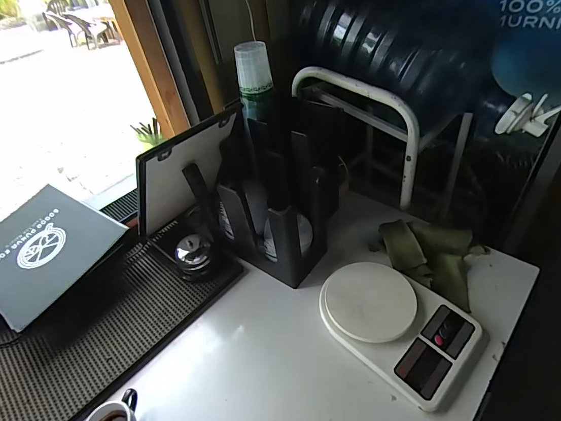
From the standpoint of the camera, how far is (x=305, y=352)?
54.5cm

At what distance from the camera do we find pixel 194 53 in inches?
26.45

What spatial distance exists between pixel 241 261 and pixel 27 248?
432 mm

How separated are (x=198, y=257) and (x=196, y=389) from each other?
0.230 metres

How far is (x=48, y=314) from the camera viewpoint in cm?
56.7

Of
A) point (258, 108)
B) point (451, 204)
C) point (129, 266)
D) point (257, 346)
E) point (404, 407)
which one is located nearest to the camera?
point (404, 407)

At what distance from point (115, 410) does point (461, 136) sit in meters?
0.946

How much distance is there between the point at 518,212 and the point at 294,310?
741 millimetres

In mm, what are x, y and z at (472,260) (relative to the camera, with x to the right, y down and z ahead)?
(354, 92, 608)

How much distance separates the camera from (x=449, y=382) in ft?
1.499

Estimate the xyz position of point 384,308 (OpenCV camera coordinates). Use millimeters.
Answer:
(163, 154, 521)

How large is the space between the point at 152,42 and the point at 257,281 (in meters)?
0.513

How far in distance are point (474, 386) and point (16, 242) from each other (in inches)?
33.85

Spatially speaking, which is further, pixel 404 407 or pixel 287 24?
pixel 287 24

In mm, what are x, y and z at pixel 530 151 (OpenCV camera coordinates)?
(610, -143, 808)

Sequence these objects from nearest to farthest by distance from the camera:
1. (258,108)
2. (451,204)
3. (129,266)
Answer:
1. (258,108)
2. (129,266)
3. (451,204)

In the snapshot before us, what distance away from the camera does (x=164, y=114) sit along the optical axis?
74.1 centimetres

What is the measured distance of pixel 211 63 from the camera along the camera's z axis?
702 mm

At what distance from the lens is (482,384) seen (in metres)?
0.461

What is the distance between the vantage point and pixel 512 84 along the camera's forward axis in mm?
740

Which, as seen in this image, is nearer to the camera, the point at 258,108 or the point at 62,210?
the point at 258,108

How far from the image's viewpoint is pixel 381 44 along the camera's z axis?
60.5 centimetres

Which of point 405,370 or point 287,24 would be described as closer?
point 405,370
